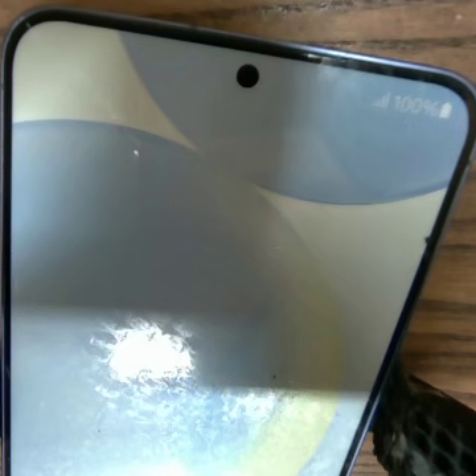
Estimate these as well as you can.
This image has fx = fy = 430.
- How do I get my jaws over to the phone located at (236,167)? Need all three directions. Reply in plain English.
- Travel 1 centimetre right, 5 centimetres up and 0 centimetres forward.
